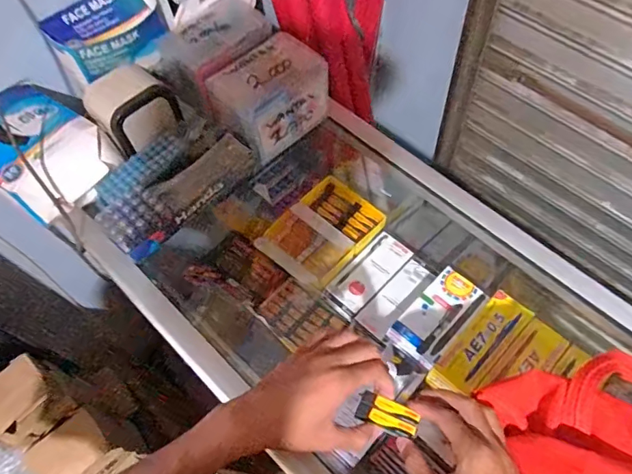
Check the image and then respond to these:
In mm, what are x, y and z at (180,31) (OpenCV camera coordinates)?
(-173, -261, 631)

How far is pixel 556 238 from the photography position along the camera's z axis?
0.980 metres

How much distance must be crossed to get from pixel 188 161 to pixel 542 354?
1.664ft

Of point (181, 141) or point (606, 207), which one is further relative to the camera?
point (606, 207)

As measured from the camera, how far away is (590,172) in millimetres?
830

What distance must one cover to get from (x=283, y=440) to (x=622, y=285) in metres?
0.834

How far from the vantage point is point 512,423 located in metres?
0.412

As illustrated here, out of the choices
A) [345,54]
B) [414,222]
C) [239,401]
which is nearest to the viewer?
[239,401]

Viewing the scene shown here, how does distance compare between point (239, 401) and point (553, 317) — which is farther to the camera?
point (553, 317)

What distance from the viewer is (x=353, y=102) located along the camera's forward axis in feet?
2.438

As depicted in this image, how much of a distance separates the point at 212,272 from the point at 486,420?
479mm

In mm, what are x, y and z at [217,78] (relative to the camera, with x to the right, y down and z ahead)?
(-116, -186, 580)

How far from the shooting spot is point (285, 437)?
383 millimetres

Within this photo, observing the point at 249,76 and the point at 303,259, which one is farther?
the point at 303,259

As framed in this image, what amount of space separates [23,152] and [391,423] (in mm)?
479

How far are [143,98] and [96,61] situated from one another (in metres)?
0.074

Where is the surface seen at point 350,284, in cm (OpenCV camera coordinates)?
(5.4, 7.6, 72.4)

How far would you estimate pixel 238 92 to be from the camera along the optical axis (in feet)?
1.872

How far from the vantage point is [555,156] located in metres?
0.866

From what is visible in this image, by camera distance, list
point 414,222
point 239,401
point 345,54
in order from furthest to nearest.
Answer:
point 414,222 → point 345,54 → point 239,401

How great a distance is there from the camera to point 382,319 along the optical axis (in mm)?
695

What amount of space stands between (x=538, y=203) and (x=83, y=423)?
3.021 ft

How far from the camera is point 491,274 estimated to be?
2.216 feet
